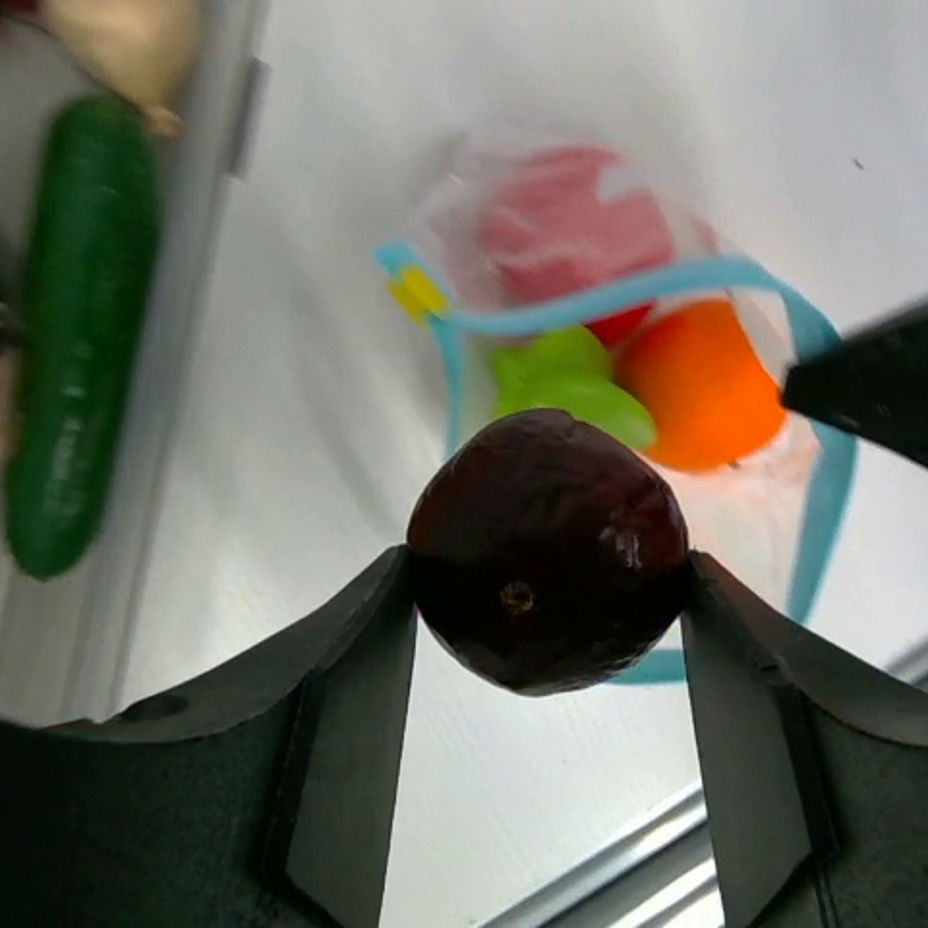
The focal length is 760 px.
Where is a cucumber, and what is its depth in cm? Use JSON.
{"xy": [91, 252], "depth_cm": 25.0}
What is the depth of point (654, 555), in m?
0.130
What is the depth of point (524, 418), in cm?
14.2
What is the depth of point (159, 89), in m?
0.270
